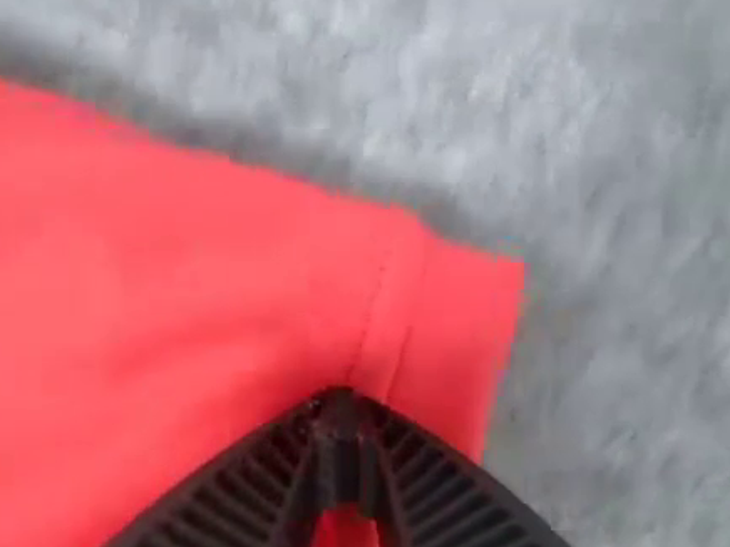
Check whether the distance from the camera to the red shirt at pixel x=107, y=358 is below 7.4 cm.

no

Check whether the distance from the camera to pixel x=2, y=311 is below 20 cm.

yes

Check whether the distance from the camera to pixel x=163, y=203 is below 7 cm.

no

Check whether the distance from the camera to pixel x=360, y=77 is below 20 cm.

yes

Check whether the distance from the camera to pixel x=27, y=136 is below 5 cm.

no

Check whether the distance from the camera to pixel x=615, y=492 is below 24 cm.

yes

